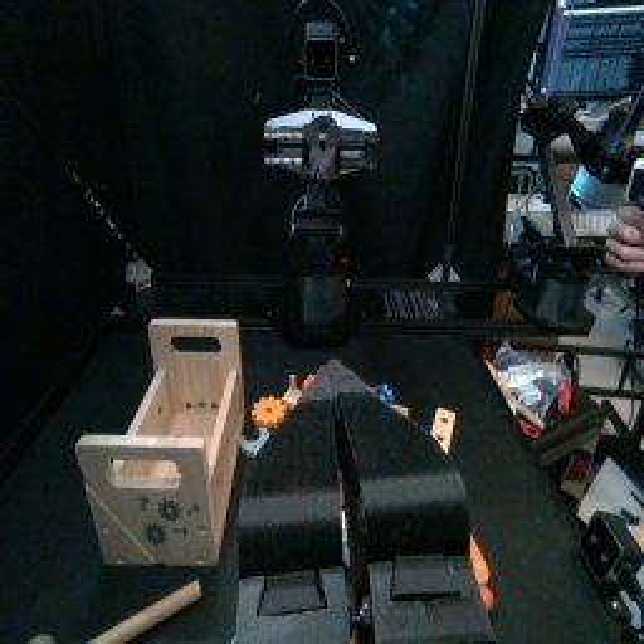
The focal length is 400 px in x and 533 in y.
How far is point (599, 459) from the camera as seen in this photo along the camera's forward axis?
1.58 meters

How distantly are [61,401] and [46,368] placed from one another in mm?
45

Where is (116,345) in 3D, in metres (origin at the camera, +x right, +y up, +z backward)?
(-0.377, -0.029, -0.716)

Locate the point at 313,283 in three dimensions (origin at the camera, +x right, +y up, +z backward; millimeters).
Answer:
(-19, 58, -732)

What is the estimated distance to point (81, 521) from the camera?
0.46 m

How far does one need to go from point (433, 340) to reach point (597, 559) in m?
0.38

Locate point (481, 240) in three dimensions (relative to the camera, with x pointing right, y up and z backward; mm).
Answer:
(378, 152, -938)

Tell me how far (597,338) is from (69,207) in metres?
3.02

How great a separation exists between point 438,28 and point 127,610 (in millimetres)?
903

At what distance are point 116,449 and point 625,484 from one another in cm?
181.7

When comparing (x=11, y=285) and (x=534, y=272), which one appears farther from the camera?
(x=534, y=272)

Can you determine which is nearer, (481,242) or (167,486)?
(167,486)

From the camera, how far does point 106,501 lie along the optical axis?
15.36 inches

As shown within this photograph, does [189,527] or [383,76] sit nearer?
[189,527]

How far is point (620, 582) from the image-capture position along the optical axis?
0.41m

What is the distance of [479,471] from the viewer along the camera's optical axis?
535mm

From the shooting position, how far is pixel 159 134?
33.74 inches

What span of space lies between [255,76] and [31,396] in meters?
0.60

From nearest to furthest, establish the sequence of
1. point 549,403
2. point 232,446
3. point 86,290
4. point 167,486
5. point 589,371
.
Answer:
1. point 167,486
2. point 232,446
3. point 86,290
4. point 549,403
5. point 589,371

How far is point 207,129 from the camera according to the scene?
0.85 metres

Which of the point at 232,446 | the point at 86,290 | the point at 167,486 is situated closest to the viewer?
the point at 167,486

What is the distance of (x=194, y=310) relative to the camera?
820 millimetres

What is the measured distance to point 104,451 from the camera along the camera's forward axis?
36.9 centimetres
